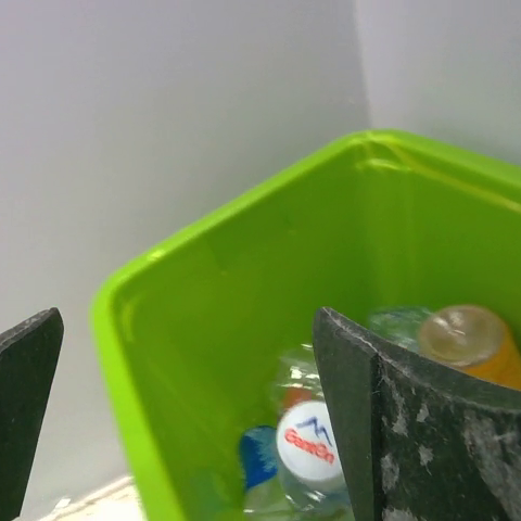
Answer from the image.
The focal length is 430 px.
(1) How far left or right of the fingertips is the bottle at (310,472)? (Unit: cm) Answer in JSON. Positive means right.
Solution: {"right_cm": 7.6}
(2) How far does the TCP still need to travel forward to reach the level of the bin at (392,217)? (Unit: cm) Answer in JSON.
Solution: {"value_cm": 20.9}
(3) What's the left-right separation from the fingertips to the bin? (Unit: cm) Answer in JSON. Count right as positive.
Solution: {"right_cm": 18.7}
